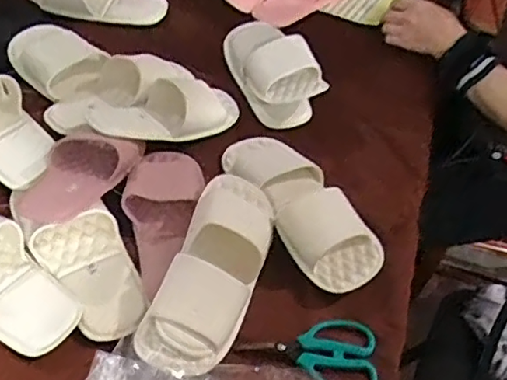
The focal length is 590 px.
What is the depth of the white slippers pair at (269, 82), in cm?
90.6
